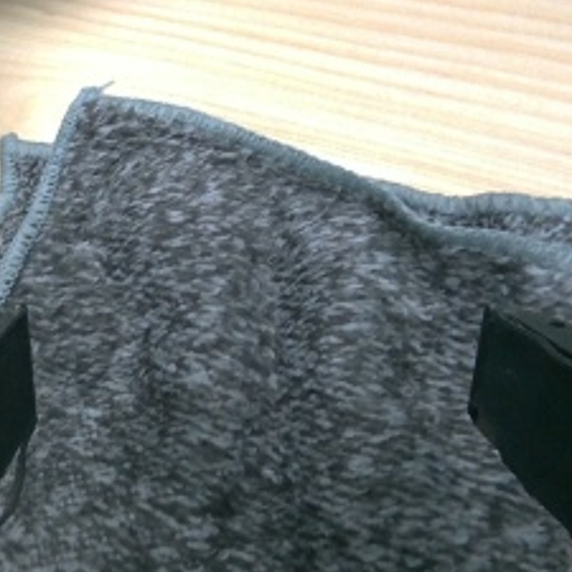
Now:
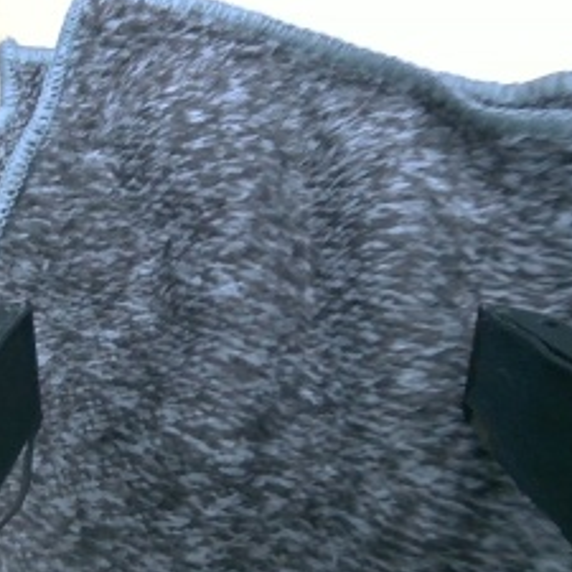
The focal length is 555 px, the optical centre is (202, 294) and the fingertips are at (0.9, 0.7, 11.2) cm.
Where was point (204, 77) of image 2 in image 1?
[185, 180]
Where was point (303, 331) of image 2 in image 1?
[267, 415]
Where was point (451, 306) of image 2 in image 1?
[397, 396]
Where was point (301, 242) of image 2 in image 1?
[267, 332]
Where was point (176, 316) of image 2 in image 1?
[152, 399]
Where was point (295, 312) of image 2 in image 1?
[259, 397]
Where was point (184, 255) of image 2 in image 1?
[161, 343]
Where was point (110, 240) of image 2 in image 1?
[95, 325]
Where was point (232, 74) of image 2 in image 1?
[209, 178]
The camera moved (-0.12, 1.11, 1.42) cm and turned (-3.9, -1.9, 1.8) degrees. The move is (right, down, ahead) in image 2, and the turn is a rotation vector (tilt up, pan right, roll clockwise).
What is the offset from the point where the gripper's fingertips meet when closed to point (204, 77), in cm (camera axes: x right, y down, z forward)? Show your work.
Match in image 1: (185, 180)
Lens distortion: small
Without the rotation = (185, 180) rotated by (3.9, 1.9, -1.8) degrees = (199, 140)
Disparity in y = 140 - 77 = 63 px
Pixels from centre = 140 - 294 = -154 px
Depth = (focal length · move down - pixels from centre · move ahead) / disparity = (555 · 1.11 - (-154) · 1.42) / 63 = (616.05 - (-218.68)) / 63 = 834.73 / 63 = 13.2 cm
Right of the camera = (x - centre x) · depth / focal length = (204 - 202) · 13.2 / 555 = 0.0 cm
Down from the camera = (y - centre y) · depth / focal length = (77 - 294) · 13.2 / 555 = -5.2 cm
From the fingertips = (right, down, depth) - fingertips = (0.0, -5.2, 13.2) - (0.9, 0.7, 11.2) = (-0.9, -5.9, 2.0) cm
If I closed now, would that point be between the fingertips? no
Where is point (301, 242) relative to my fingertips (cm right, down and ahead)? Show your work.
Match in image 1: (267, 332)
Lens distortion: small
Without the rotation = (267, 332) rotated by (3.9, 1.9, -1.8) degrees = (286, 292)
Disparity in y = 292 - 242 = 50 px
Pixels from centre = 292 - 294 = -2 px
Depth = (focal length · move down - pixels from centre · move ahead) / disparity = (555 · 1.11 - (-2) · 1.42) / 50 = (616.05 - (-2.84)) / 50 = 618.89 / 50 = 12.4 cm
Right of the camera = (x - centre x) · depth / focal length = (301 - 202) · 12.4 / 555 = 2.2 cm
Down from the camera = (y - centre y) · depth / focal length = (242 - 294) · 12.4 / 555 = -1.2 cm
From the fingertips = (right, down, depth) - fingertips = (2.2, -1.2, 12.4) - (0.9, 0.7, 11.2) = (1.3, -1.9, 1.2) cm
If I closed now, would that point be between the fingertips? no
